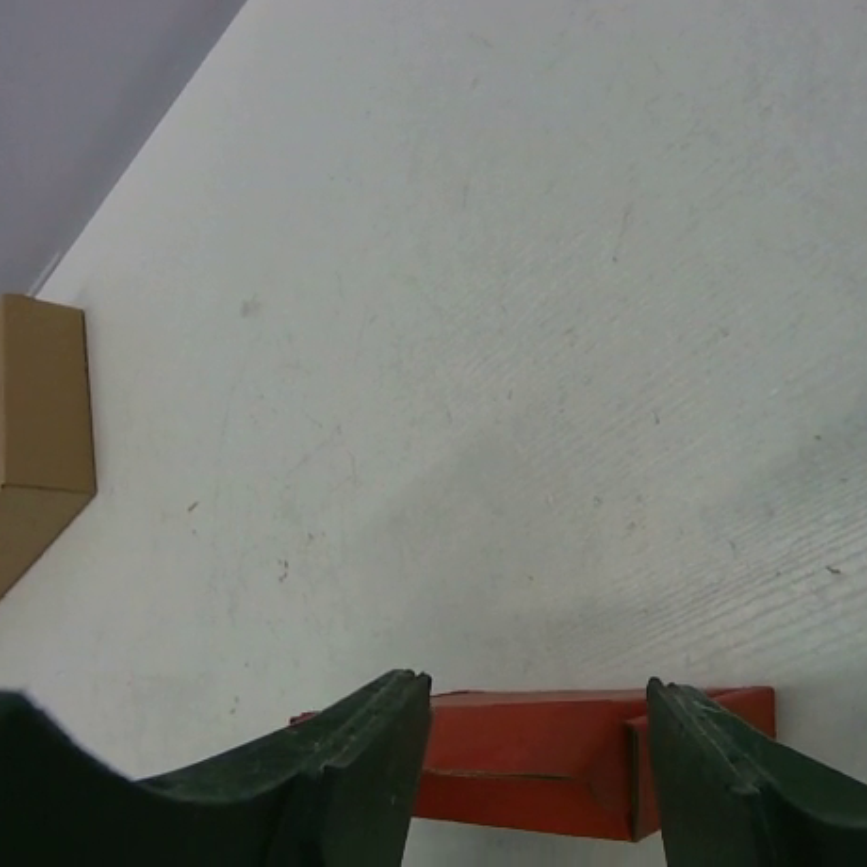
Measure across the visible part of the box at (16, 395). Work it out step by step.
Real span: about 23.1 cm
Endpoints: (16, 296), (16, 581)
Span in pixels = 581 - 296 = 285 px
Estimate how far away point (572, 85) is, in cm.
31.7
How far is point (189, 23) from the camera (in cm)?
58.9
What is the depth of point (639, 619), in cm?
25.0
